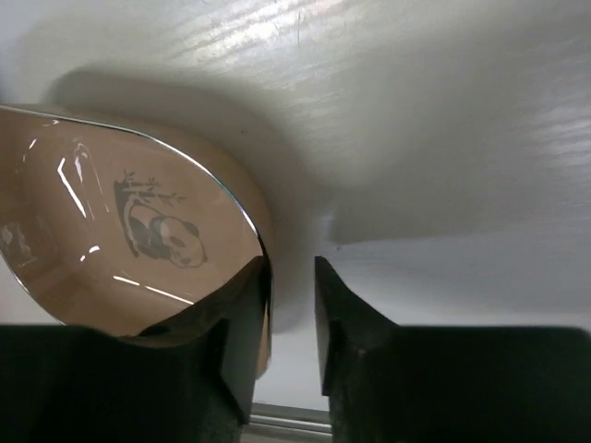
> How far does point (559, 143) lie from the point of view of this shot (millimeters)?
approximately 107 mm
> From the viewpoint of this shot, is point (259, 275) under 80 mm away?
no
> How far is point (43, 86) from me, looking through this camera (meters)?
approximately 0.154 m
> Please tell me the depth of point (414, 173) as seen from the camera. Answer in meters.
approximately 0.127 m
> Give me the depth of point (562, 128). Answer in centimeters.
approximately 10.5 cm
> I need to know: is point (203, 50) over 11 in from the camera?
no
